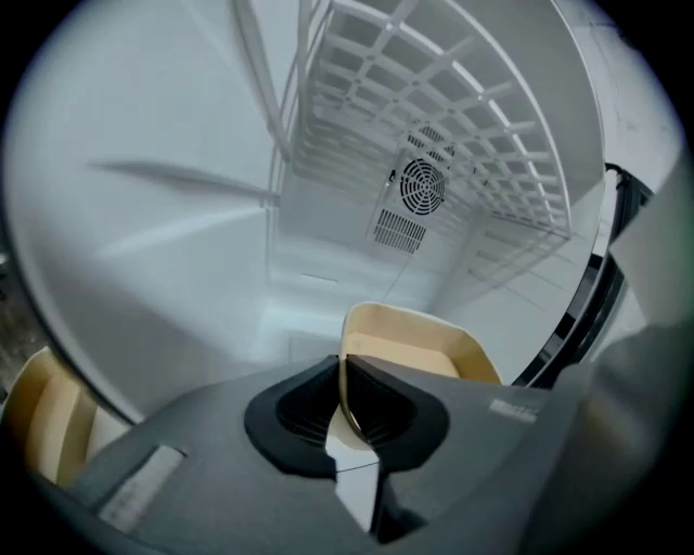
Query: Which of point column 452, row 190 and point column 347, row 149 is at the front, depth-wise?
[a] point column 347, row 149
[b] point column 452, row 190
Result: a
Query: Which is farther from the spot the photo was taken from, point column 400, row 350 or point column 378, row 280?
[a] point column 400, row 350
[b] point column 378, row 280
Result: b
Query: distance from camera to point column 403, row 338?
[a] 25 cm
[b] 16 cm
Result: b
Query: How far does point column 433, row 204 lie from the point of view of this shot?
[a] 22 cm
[b] 14 cm
Result: a
Query: Point column 476, row 376: more than 6 cm from the lens or not?
[a] Yes
[b] No
Result: a
Query: Tell me the distance between point column 452, row 190 and point column 347, row 149.
[a] 8 cm
[b] 18 cm
[c] 40 cm
Result: b
Query: If you stretched a string from point column 433, row 204 straight to point column 476, row 376, how long would it be?
[a] 12 cm
[b] 6 cm
[c] 24 cm
[d] 48 cm
Result: c
Query: What's the length of the vector from point column 378, row 280 to point column 400, row 350?
[a] 14 cm
[b] 6 cm
[c] 9 cm
Result: a
